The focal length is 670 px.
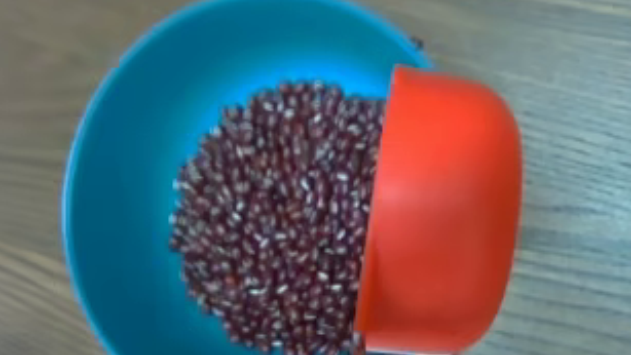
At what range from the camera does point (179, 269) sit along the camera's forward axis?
0.320m

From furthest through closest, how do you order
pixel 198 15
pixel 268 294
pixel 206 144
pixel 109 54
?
pixel 109 54 → pixel 206 144 → pixel 268 294 → pixel 198 15

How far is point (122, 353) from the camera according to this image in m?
0.268

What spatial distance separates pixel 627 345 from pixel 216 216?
20.0cm

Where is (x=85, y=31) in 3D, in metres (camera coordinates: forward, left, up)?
(0.413, 0.137, 0.088)

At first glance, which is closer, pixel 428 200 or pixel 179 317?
pixel 428 200

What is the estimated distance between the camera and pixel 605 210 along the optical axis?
308mm

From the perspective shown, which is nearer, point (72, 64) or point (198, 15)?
point (198, 15)

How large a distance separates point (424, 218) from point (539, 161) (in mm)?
218

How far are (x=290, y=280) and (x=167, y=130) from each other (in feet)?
0.296

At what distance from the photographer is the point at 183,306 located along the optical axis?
31.1cm

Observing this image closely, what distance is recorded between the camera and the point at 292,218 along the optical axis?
30.0 centimetres

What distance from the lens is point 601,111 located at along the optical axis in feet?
1.026

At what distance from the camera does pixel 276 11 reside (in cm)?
27.2

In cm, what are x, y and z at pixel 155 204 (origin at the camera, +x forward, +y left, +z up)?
(32.0, 7.4, -1.2)

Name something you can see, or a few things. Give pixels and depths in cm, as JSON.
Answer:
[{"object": "orange-red scoop", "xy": [442, 206], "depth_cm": 12.2}]

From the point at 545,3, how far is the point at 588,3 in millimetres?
21

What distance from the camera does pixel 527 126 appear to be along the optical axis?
32.3 centimetres
